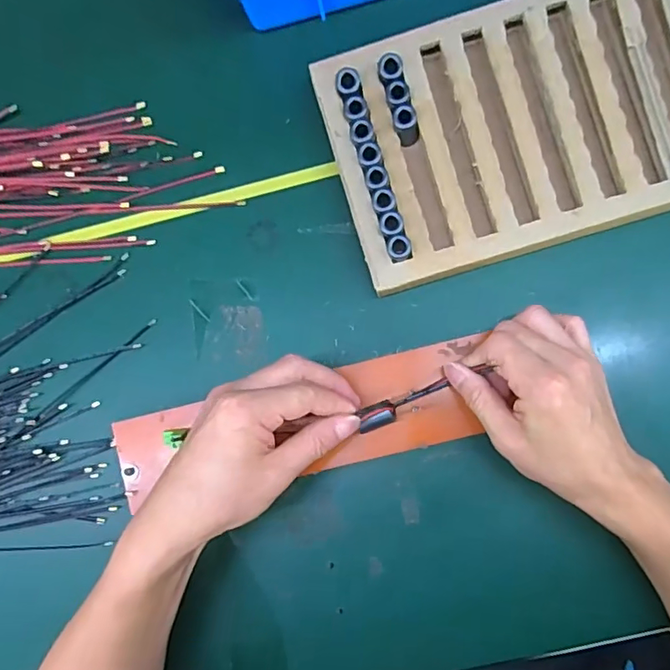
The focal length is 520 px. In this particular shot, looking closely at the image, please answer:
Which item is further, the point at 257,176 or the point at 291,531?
the point at 257,176

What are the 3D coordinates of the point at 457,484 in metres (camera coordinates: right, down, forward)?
(0.093, 0.114, 0.373)

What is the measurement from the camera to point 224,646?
380 millimetres

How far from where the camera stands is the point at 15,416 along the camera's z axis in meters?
0.43

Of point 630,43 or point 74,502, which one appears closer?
point 630,43

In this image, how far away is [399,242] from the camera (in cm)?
37.3

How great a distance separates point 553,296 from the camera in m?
0.39

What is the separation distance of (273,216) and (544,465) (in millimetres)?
272

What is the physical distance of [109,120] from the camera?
1.493ft

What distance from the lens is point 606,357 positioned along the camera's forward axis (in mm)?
375

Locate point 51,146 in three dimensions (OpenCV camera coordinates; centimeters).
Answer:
(-21.7, -14.2, 44.9)

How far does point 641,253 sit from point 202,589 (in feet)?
1.36

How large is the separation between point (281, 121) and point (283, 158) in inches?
1.04

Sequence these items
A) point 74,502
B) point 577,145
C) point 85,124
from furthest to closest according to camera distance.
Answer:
point 85,124 → point 74,502 → point 577,145

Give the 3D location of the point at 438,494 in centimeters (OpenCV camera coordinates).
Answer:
(7.9, 12.1, 37.3)

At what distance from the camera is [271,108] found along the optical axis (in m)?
0.43

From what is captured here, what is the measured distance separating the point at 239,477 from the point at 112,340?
184mm

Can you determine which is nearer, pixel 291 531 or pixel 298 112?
pixel 291 531

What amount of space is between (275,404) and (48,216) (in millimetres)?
263

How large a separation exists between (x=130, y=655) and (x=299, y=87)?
0.42 meters

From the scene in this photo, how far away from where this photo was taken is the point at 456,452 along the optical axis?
37.2 centimetres

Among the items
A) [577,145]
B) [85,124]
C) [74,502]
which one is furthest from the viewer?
[85,124]

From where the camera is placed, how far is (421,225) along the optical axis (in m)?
0.38
